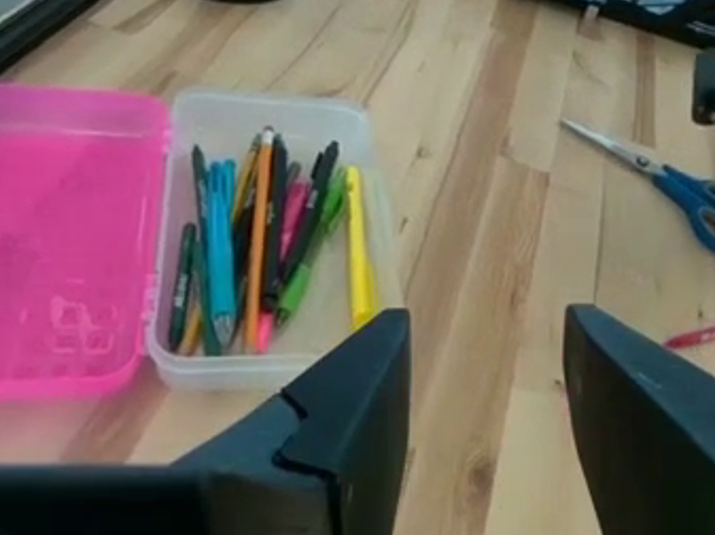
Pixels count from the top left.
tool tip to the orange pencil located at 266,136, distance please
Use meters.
about 0.395m

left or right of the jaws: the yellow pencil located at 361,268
left

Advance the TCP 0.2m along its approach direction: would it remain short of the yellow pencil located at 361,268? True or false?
true

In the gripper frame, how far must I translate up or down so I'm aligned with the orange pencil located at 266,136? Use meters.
0.052m down

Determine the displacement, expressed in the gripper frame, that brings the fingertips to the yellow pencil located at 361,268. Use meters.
0.052m left; 0.115m down; 0.289m forward

